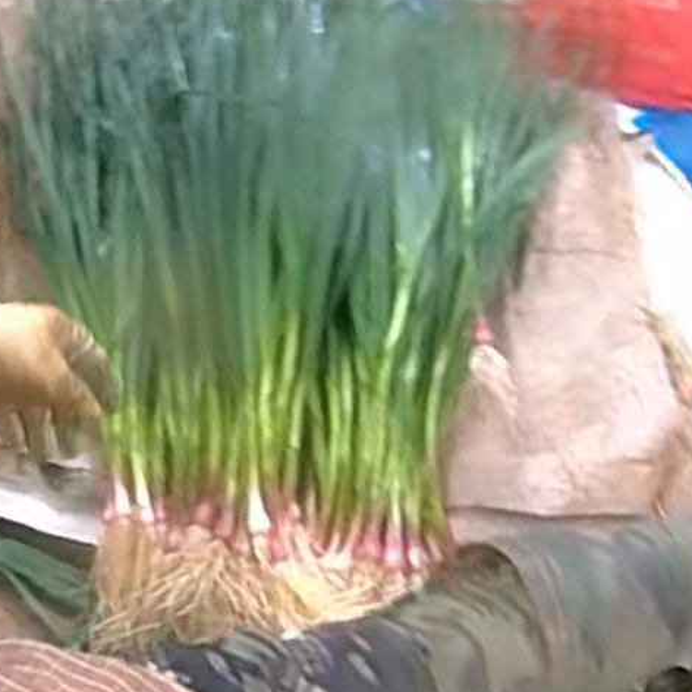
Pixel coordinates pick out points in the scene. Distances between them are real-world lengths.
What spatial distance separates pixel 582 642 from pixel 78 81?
26.50 inches

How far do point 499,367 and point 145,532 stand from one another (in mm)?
305

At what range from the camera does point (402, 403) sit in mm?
812

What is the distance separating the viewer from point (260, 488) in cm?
75.8

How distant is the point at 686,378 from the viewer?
3.018 ft

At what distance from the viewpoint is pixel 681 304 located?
95.7 centimetres

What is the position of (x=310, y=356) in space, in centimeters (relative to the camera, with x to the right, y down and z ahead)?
(-3.0, 0.8, 79.6)

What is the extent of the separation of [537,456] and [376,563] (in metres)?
0.180

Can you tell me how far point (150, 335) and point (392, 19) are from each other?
40.9 centimetres

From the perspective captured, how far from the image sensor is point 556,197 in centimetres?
98.3

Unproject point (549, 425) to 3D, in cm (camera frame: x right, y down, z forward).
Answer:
(16.9, 6.7, 86.3)

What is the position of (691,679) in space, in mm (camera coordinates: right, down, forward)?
(277, 269, 840)

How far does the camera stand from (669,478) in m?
0.877

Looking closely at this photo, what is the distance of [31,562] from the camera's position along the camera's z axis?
805mm

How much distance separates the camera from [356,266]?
2.764 ft

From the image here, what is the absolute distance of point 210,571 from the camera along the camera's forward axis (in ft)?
2.368
